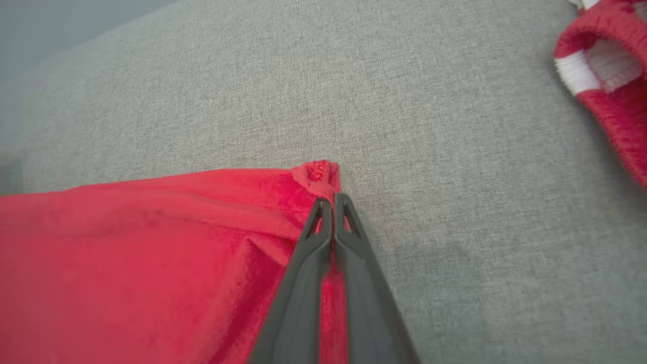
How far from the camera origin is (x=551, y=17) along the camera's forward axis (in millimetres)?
135

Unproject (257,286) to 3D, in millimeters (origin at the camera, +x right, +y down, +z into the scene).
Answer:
(-31, 52, 121)

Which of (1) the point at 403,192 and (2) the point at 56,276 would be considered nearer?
(1) the point at 403,192

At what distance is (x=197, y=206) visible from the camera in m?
0.135

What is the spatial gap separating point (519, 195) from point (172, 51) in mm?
260

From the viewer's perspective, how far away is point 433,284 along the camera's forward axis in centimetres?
11.2

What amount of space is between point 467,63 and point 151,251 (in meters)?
0.210

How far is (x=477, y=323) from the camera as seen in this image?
105mm

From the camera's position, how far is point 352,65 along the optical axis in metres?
0.153

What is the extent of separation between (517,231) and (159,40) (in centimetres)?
29.2

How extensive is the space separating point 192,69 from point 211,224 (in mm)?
125

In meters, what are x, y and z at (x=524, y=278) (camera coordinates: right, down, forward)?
(0.089, 0.043, 0.105)

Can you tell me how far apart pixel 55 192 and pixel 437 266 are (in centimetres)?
25.4

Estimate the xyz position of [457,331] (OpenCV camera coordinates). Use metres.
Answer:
(0.059, 0.066, 0.106)

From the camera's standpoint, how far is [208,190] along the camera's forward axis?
5.58 inches

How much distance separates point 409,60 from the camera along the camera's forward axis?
0.146 metres

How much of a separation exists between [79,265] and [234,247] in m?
0.113

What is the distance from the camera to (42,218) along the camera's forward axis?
0.541 ft

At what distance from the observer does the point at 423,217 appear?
0.120 meters

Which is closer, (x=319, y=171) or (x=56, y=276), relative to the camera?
(x=319, y=171)

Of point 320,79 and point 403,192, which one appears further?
point 320,79
